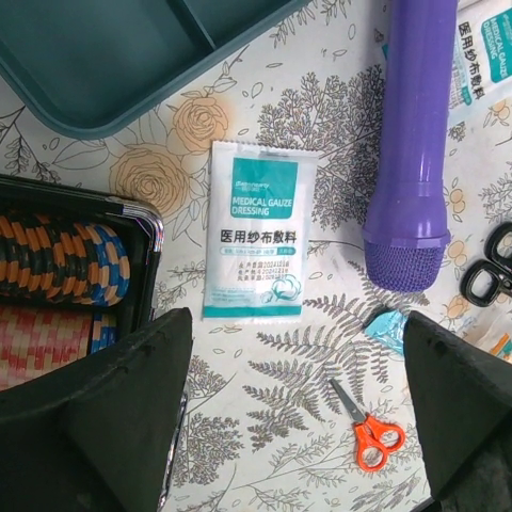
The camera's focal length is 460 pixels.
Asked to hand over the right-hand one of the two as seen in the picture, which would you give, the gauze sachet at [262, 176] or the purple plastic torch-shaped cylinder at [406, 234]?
the purple plastic torch-shaped cylinder
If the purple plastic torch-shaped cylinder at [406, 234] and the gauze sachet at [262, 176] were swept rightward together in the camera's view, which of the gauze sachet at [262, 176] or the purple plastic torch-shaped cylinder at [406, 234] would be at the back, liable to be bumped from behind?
the gauze sachet
